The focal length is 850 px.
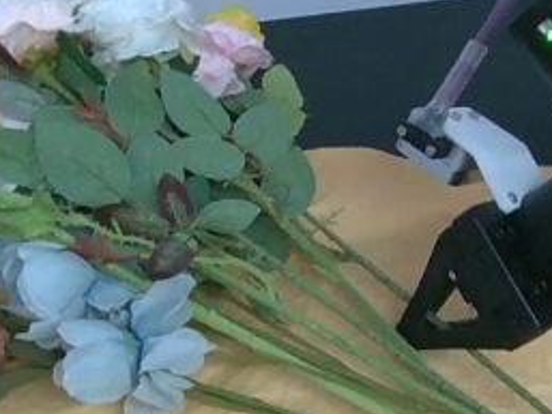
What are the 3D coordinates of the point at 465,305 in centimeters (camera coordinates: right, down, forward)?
(10.9, 5.7, 47.6)

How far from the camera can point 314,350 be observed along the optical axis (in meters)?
0.43

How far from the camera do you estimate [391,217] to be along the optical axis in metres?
0.54

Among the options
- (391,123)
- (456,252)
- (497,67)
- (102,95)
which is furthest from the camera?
(497,67)

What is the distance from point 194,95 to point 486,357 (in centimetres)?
22.3

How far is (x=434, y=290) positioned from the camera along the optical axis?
0.42 m

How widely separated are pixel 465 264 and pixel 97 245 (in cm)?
18.2

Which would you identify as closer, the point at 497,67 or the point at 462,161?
the point at 462,161

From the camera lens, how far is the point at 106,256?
438 millimetres

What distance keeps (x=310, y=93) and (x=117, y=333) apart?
0.30 metres

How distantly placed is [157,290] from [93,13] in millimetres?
170

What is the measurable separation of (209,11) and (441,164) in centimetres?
33.0

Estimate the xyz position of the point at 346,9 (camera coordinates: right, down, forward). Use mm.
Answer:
(62, -170, 740)

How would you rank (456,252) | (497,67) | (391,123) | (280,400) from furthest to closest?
(497,67)
(391,123)
(280,400)
(456,252)

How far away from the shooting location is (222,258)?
1.428 feet

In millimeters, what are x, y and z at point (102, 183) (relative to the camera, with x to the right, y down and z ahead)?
(-85, -11, 438)

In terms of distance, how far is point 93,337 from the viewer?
15.76 inches

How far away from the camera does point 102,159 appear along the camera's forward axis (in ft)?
1.43

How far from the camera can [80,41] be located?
1.613 feet

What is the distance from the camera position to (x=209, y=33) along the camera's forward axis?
56.3 cm

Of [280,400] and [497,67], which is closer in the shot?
[280,400]

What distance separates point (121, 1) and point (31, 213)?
139 mm
